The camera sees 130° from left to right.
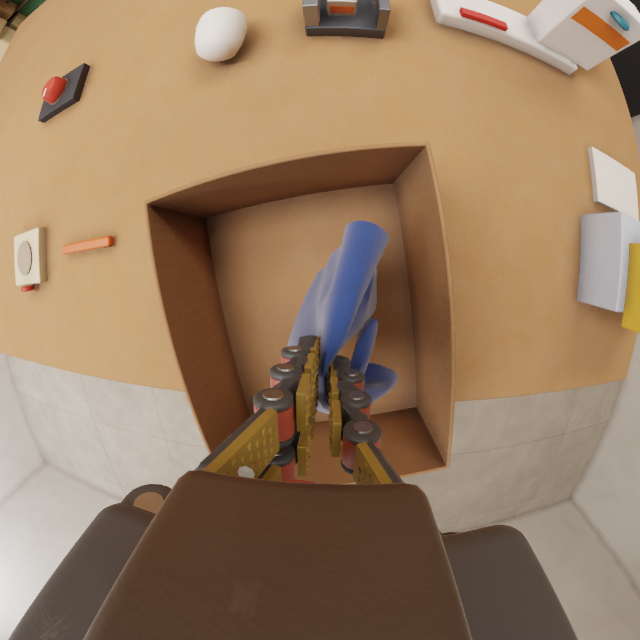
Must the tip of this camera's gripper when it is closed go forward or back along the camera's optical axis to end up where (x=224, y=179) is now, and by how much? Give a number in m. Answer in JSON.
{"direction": "forward", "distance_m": 0.030}

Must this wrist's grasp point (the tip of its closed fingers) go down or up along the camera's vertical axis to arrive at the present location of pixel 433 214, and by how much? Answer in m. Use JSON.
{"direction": "up", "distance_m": 0.120}

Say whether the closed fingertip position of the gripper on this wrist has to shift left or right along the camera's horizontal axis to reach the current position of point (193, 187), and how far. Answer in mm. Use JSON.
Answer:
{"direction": "left", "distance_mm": 104}

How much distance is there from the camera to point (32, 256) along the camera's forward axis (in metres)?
0.32

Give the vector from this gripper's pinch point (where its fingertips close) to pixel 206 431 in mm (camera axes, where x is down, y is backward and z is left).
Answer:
(75, -83, 114)

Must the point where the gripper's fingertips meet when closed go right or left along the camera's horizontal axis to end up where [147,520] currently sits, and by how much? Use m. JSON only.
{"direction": "left", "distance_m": 0.035}

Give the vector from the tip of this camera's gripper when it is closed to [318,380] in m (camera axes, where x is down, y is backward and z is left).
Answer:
(0.003, -0.012, 0.003)

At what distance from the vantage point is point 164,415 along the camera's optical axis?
1254 millimetres

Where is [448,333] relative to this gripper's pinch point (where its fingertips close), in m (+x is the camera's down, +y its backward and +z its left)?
(-0.024, -0.050, -0.104)

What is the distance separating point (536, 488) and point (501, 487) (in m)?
0.40

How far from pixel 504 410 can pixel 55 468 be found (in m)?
3.53

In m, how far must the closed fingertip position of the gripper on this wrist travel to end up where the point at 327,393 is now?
0.01

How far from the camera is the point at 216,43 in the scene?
0.21 m

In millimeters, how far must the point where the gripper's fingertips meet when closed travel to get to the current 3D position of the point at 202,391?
155

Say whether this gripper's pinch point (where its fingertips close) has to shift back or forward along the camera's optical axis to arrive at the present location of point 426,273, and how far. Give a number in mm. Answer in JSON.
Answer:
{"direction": "forward", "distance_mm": 84}

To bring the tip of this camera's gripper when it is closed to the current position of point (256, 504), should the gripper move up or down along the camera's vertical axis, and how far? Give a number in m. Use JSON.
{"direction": "up", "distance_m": 0.016}

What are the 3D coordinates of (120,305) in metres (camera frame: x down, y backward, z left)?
(-0.022, -0.352, 0.302)

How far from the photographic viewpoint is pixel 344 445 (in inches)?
3.91

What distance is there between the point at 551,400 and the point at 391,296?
5.026 ft

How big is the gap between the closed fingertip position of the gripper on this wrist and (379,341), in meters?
0.19
